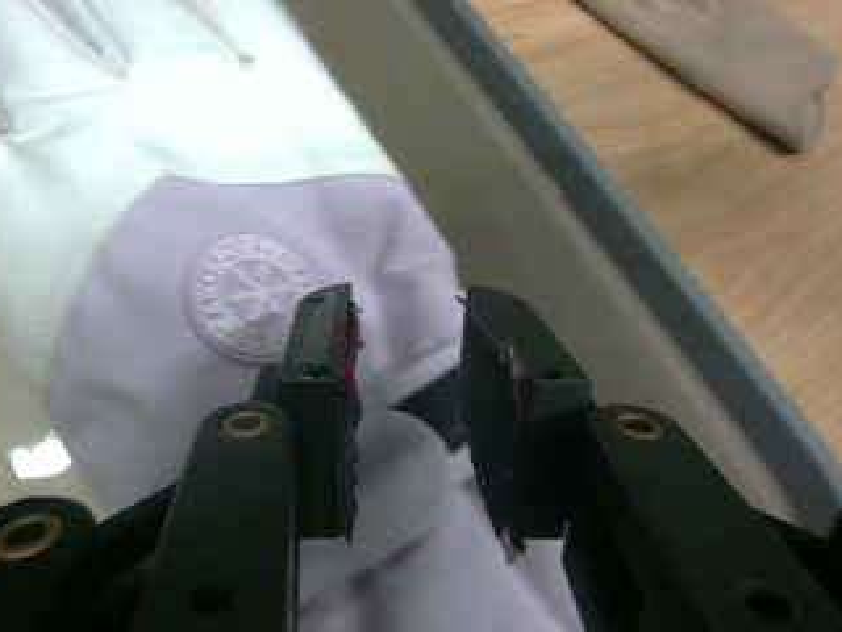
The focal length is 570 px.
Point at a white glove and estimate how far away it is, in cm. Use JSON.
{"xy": [124, 169], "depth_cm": 10.9}
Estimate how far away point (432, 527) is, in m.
0.109
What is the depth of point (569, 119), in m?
0.265
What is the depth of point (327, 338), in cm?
8.1
